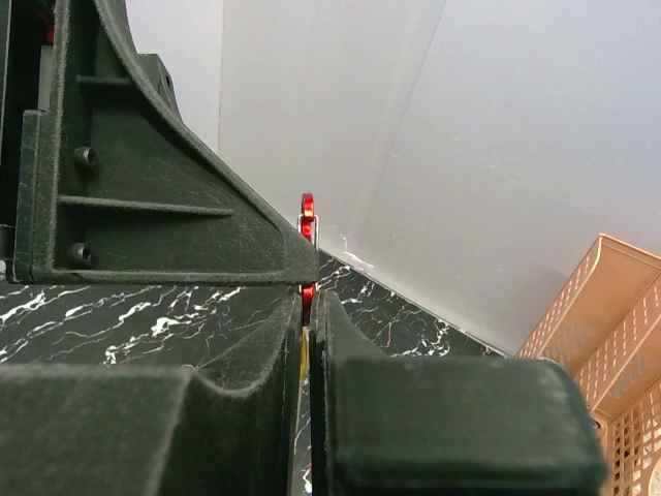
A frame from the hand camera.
I need to know: is pixel [307, 459] over 30cm from the camera? Write 1 for yes and 0 for no. 1
Depth ordering question: pixel [214, 174] in front of pixel [170, 98] relative to the camera? Write 1 for yes and 0 for no. 1
Estimate depth: pixel [366, 264]. A rough figure will do. About 82cm
Which is the closer of the two, pixel [522, 96] or pixel [57, 225]? Pixel [57, 225]
Quick one: depth of pixel [81, 114]? A rough figure will do. About 12cm
I want to know how far pixel [57, 225] is from pixel [307, 459]. A rough figure will do. About 46cm
Length of the straight line joining pixel [366, 264] and pixel [170, 98]? A rough figure will do. About 67cm
